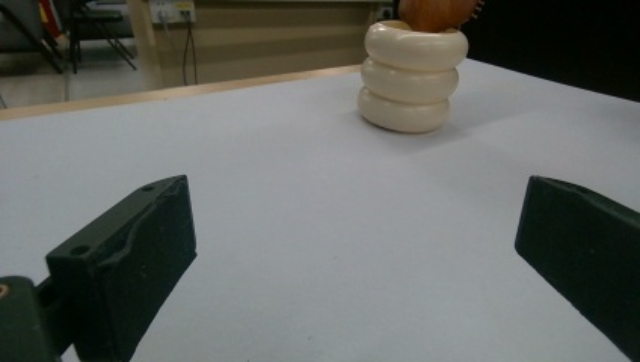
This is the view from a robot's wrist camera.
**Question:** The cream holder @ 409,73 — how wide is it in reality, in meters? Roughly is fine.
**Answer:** 0.10 m.

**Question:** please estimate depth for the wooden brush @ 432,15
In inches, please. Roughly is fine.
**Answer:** 13 in.

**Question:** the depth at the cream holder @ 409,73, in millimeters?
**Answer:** 318 mm.

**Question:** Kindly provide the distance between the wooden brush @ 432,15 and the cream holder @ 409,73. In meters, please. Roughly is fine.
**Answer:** 0.07 m.

